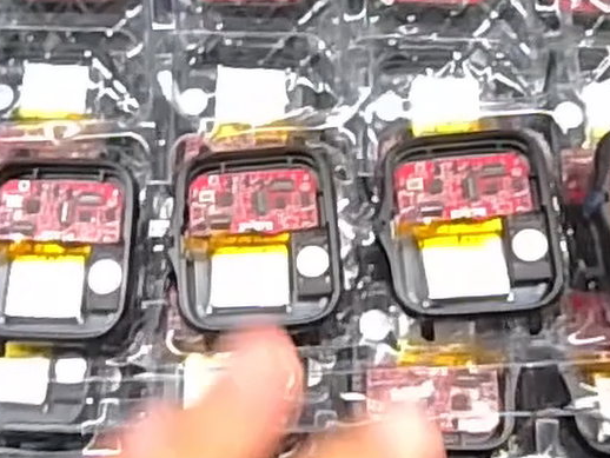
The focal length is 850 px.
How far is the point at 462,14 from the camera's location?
0.217 m

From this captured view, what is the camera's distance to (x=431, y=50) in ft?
0.709

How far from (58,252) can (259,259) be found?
48mm

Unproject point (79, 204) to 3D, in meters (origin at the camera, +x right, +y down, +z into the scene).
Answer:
(-0.054, -0.006, 0.202)

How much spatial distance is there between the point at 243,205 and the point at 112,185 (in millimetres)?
32

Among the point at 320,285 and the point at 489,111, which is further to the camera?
the point at 489,111

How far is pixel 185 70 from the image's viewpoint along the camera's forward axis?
0.218m

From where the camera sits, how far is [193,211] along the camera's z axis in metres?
0.200

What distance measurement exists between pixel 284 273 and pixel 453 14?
0.080 metres

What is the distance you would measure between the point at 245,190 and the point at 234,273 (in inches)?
0.79

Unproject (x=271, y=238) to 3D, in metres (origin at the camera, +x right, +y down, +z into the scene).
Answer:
(-0.008, 0.002, 0.200)

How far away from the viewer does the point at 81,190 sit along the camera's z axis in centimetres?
20.2

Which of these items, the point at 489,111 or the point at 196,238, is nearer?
the point at 196,238

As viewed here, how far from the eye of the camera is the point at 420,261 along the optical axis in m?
0.195

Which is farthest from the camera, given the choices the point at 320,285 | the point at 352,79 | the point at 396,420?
the point at 352,79

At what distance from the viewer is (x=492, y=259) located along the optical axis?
0.194 metres

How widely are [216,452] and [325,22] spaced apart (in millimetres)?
123

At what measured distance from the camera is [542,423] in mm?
195

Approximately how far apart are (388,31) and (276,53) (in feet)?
0.099

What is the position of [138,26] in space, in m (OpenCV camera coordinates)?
(-0.044, -0.053, 0.220)

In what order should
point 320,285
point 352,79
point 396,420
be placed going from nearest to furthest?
point 396,420 → point 320,285 → point 352,79

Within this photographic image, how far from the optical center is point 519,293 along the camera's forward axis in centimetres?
19.2
